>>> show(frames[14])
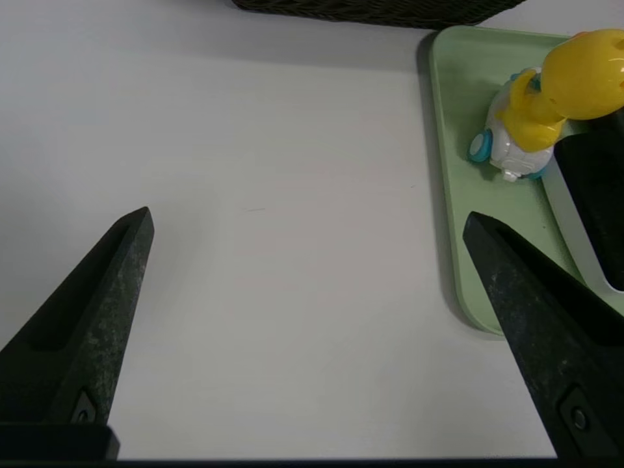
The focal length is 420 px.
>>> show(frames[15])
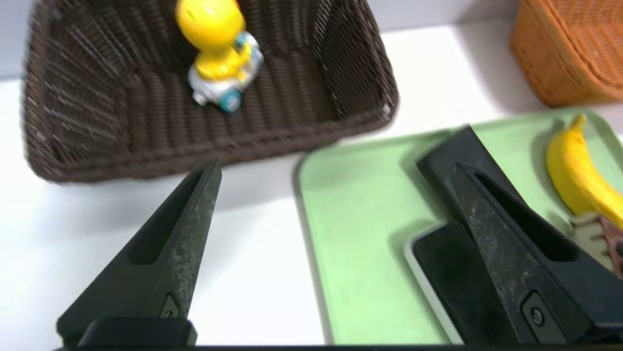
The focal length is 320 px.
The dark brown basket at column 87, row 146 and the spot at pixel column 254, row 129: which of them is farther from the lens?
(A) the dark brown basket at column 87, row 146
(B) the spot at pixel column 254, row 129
(B) the spot at pixel column 254, row 129
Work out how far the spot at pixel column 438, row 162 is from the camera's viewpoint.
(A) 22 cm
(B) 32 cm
(B) 32 cm
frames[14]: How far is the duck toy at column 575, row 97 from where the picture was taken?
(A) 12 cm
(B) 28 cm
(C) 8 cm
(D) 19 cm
(B) 28 cm
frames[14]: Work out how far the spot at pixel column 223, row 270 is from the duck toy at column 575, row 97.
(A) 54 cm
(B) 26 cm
(B) 26 cm
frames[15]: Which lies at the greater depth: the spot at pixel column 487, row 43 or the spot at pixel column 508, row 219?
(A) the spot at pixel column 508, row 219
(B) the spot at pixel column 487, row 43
(B) the spot at pixel column 487, row 43
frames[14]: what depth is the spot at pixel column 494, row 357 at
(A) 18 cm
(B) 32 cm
(B) 32 cm
